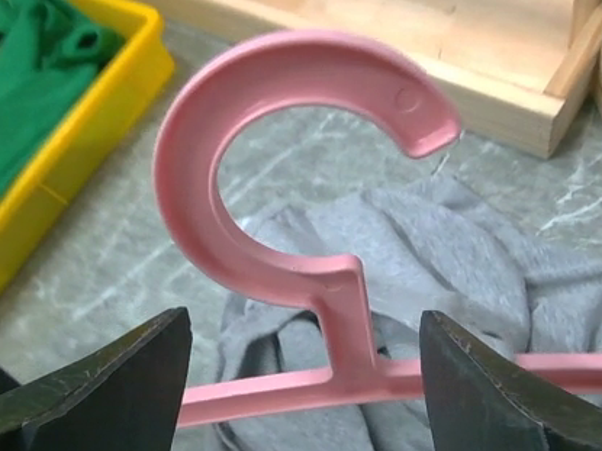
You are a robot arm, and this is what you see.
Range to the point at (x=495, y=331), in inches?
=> From the lens, the point at (x=495, y=331) is about 12.0 in away.
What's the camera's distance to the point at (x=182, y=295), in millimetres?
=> The point at (x=182, y=295) is at a depth of 455 mm.
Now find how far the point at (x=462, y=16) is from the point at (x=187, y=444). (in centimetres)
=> The direct distance between the point at (x=187, y=444) and the point at (x=462, y=16) works out to 40.8 cm.
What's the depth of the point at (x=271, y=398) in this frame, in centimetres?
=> The distance from the camera to the point at (x=271, y=398) is 19.3 cm.
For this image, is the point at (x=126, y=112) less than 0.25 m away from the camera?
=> no
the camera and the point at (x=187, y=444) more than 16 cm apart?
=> yes
